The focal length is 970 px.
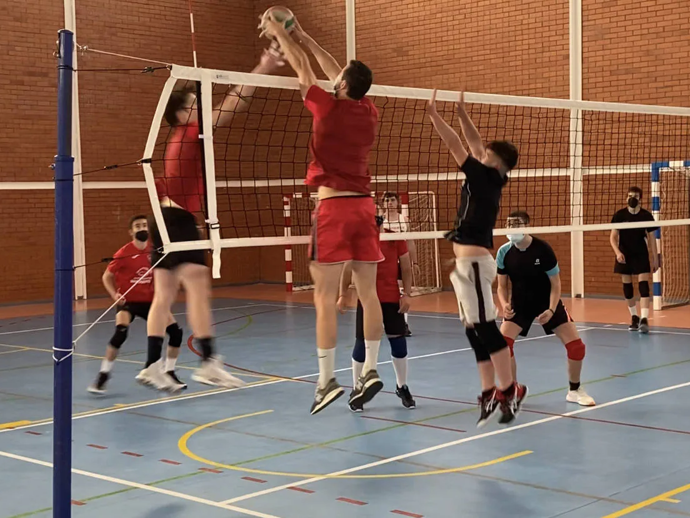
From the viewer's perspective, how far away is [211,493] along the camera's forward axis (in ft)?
18.1

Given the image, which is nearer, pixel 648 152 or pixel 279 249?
pixel 648 152

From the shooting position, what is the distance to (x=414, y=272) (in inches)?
370

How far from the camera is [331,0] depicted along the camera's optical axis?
743 inches

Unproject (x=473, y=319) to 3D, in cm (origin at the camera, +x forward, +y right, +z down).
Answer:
(591, 79, 37)

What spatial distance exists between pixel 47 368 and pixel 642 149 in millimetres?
9720

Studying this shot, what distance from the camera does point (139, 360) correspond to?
10.6 metres

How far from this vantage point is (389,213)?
859 centimetres

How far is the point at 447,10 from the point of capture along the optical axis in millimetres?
17327

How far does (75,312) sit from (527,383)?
29.6ft

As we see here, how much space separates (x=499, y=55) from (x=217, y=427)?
11.3 m

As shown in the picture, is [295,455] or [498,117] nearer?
[295,455]

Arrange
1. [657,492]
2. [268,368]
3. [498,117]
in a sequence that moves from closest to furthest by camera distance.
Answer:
1. [657,492]
2. [268,368]
3. [498,117]

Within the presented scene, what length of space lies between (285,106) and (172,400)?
11.2 meters

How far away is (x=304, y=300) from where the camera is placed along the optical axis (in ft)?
55.5

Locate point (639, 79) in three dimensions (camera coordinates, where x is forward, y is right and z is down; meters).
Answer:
(15.29, 4.65, -2.83)

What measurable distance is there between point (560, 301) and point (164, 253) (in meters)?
3.57

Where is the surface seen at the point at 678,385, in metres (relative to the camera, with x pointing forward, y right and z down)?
(8.55, 2.95, 1.12)

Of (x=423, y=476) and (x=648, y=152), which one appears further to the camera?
(x=648, y=152)

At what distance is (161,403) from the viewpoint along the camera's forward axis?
820 cm

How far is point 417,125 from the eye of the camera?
1792cm

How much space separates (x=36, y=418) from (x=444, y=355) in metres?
4.57

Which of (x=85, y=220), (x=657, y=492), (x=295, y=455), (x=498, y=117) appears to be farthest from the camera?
(x=85, y=220)
